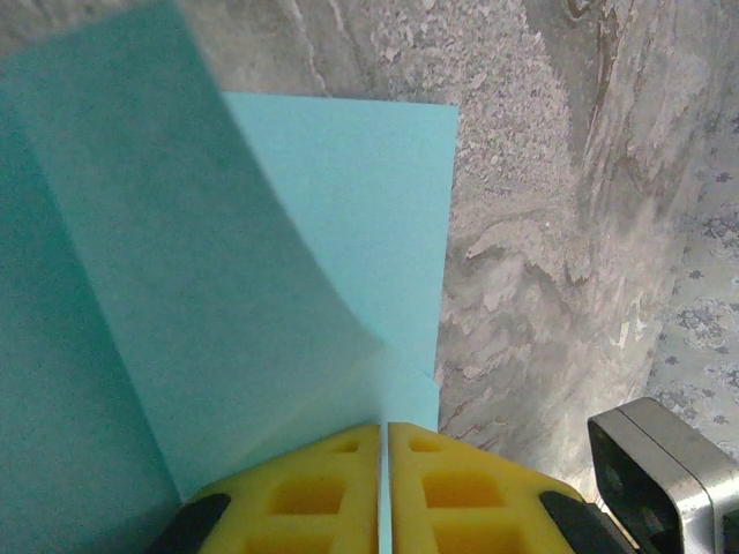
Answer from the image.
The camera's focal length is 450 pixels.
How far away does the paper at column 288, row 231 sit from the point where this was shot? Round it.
0.07 meters

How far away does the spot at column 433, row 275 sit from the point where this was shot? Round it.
0.10 meters

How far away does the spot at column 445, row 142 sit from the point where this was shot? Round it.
0.09 meters

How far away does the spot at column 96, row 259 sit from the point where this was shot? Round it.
0.05 meters

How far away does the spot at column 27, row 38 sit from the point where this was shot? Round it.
0.04 meters

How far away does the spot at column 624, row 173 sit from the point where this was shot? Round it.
0.21 meters

